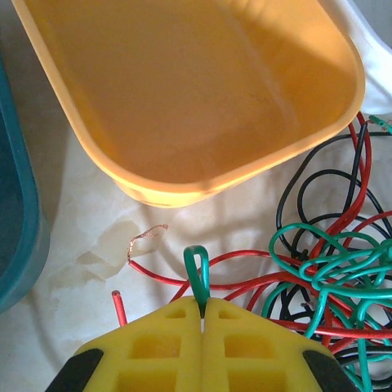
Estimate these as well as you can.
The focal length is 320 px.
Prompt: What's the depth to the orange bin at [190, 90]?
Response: 23.2 cm

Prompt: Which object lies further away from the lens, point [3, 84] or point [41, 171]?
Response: point [41, 171]

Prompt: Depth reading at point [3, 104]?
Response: 13.9 cm

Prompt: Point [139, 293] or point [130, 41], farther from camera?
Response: point [130, 41]

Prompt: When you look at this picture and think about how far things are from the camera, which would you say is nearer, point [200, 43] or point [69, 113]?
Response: point [69, 113]

